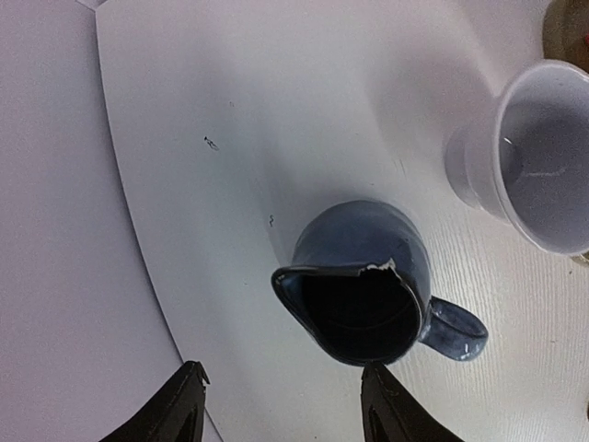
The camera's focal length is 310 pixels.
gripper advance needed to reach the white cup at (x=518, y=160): 10 cm
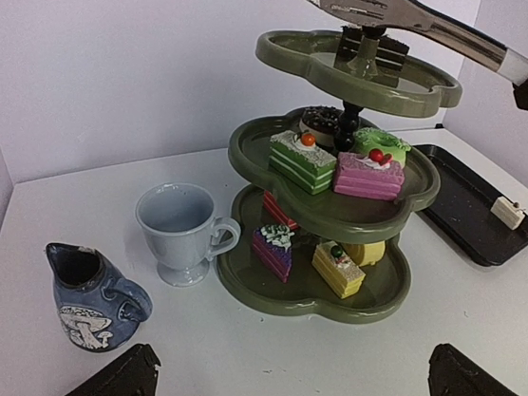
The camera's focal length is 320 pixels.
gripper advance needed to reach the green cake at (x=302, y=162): 22 cm
